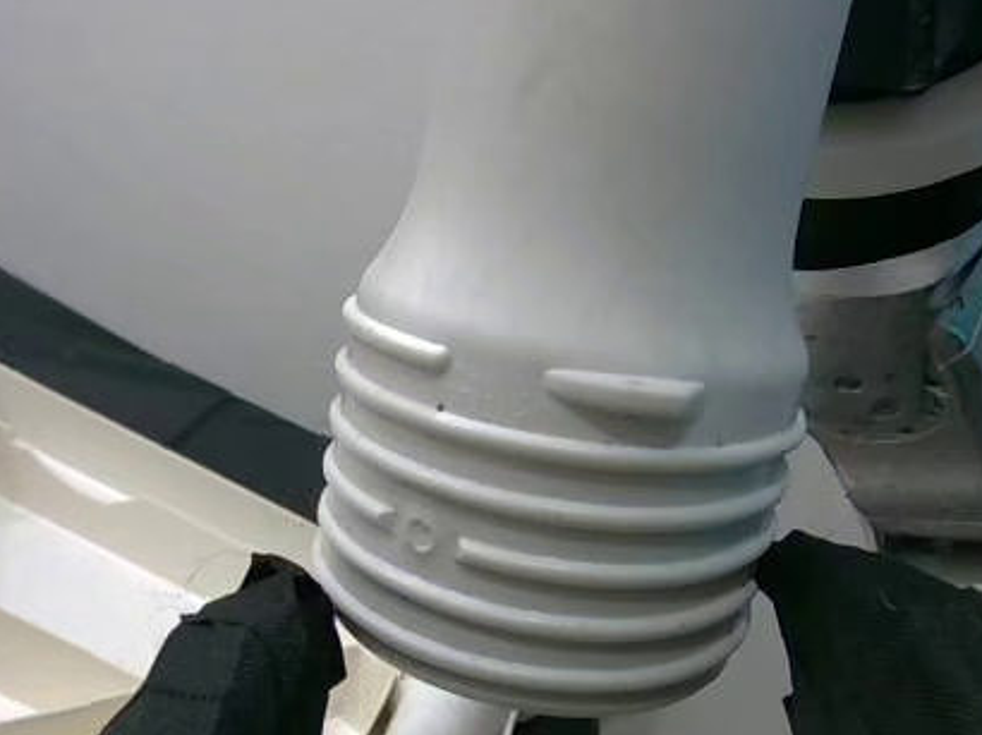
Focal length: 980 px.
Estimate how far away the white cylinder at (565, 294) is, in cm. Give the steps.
True span ≈ 4.1 cm
Edges: (369, 268), (794, 325)
Apparent span = √((794 - 369)² + (325 - 268)²) = 429 px
Distance = focal length × true span / apparent span = 980 × 4.1 / 429 = 9.4 cm
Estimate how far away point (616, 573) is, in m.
0.09
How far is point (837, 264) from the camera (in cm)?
18.5
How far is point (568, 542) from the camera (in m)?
0.09
